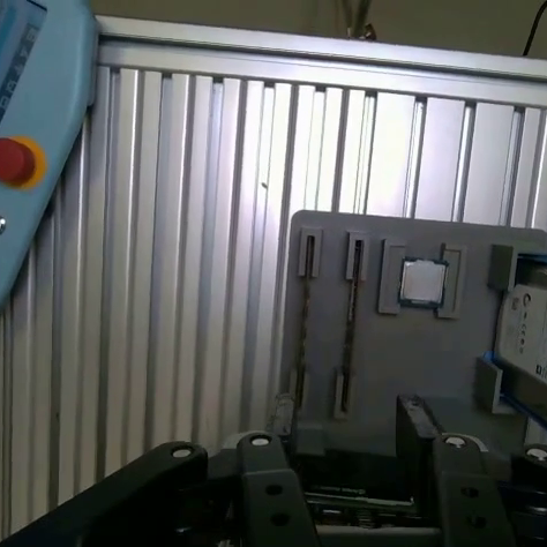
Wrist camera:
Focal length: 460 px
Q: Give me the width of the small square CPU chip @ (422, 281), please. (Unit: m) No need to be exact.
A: 0.03 m
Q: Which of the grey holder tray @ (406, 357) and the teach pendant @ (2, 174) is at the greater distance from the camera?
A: the grey holder tray
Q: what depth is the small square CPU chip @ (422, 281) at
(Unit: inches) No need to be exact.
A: 14 in
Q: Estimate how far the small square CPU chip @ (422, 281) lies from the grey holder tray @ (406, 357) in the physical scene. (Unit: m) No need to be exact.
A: 0.07 m
